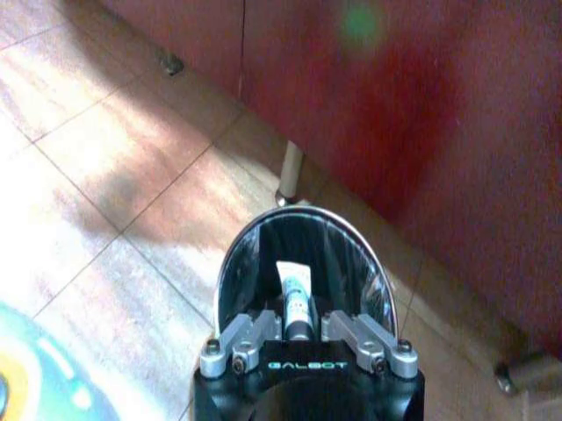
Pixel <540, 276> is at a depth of 42.5 cm.
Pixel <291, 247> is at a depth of 43.1 cm.
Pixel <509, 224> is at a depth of 41.6 cm.
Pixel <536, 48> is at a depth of 31.3 cm.
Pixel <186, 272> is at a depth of 62.7 cm.
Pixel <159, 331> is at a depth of 56.5 cm.
